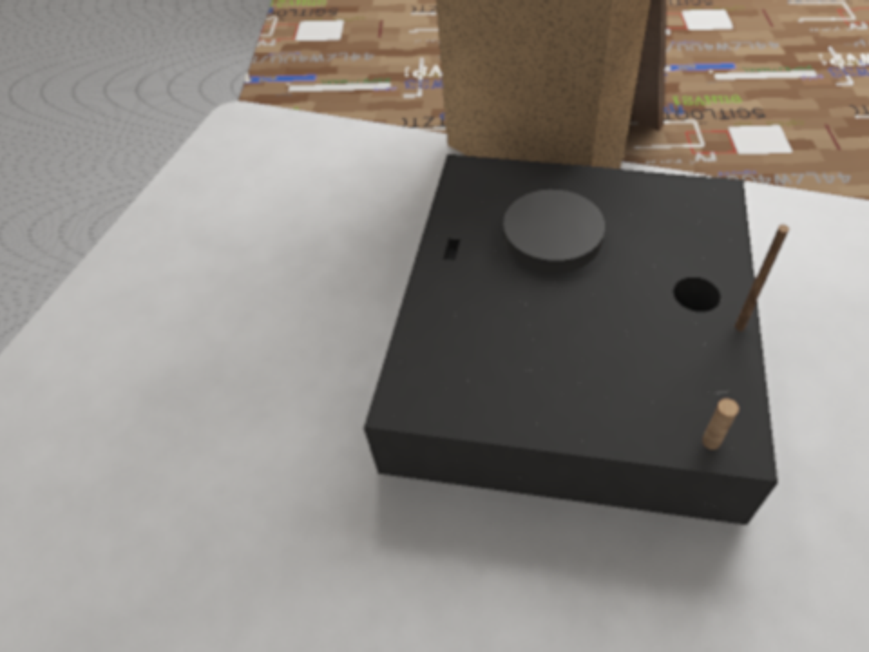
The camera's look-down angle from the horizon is 52°.
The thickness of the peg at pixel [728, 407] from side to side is 8 millimeters.
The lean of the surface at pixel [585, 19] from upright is 0°.
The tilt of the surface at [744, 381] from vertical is 90°.
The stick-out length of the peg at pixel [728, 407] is 27 millimeters.
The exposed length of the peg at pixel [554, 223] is 10 millimeters.
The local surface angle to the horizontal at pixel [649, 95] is 71°.
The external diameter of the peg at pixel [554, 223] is 53 millimeters.
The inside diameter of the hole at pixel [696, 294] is 23 millimeters.
